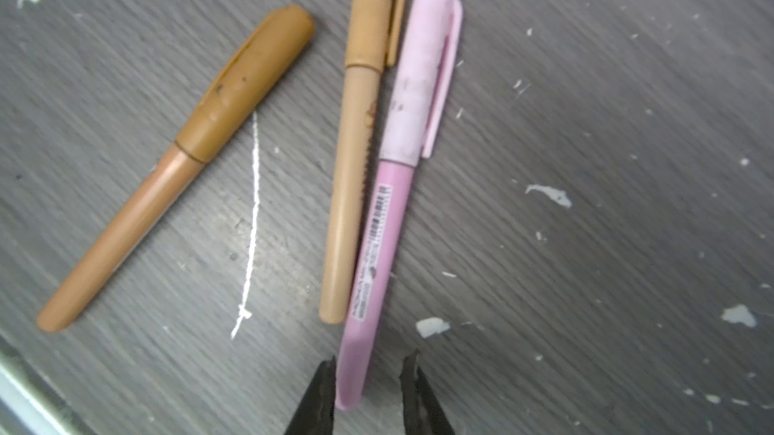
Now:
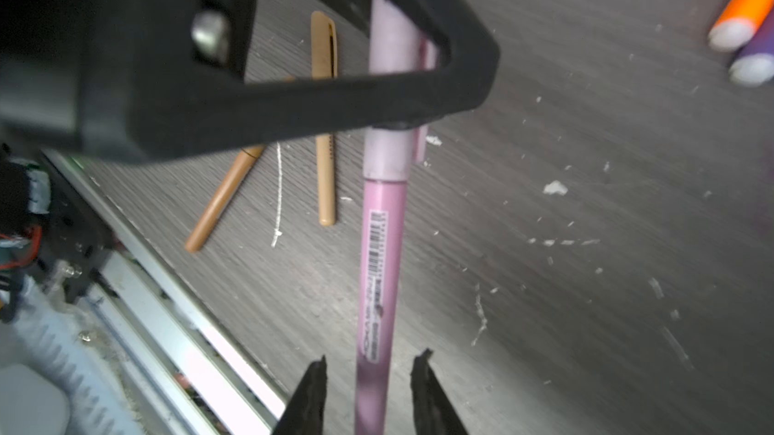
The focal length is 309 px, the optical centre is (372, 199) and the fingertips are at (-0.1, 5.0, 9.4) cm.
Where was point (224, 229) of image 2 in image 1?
[131, 289]
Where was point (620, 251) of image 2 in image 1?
out of view
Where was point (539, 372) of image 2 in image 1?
out of view
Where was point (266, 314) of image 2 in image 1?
out of view
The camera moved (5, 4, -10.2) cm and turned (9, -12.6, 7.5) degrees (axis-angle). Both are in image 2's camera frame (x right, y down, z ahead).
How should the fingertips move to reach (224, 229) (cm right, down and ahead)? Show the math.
In image 1: (131, 289)
Lens distortion: small
Corrected for the turn = (131, 289) rotated by (-9, 12.6, -7.5) degrees = (230, 354)
Parallax in y = 354 - 229 = 125 px
Pixels from centre = 354 - 199 = 155 px
Depth = (focal length × move down - pixels from centre × move ahead) / parallax = (309 × 4 - 155 × (-10.2)) / 125 = (1236 - (-1581)) / 125 = 2817 / 125 = 22.5 cm
Right of the camera ≈ -10.8 cm
Down from the camera ≈ 2.0 cm
From the fingertips = (right, down, depth) - fingertips = (-10.8, 2.0, 22.5) - (-0.1, 5.0, 9.4) = (-10.7, -3.0, 13.1) cm
Between the fingers? no
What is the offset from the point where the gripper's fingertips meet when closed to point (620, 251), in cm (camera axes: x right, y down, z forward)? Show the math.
In image 1: out of view, so can't triangulate
Depth by eye ≈ 16.1 cm
Right of the camera ≈ 13.0 cm
Down from the camera ≈ 2.5 cm
From the fingertips = (right, down, depth) - fingertips = (13.0, 2.5, 16.1) - (-0.1, 5.0, 9.4) = (13.1, -2.5, 6.7) cm
Between the fingers? no
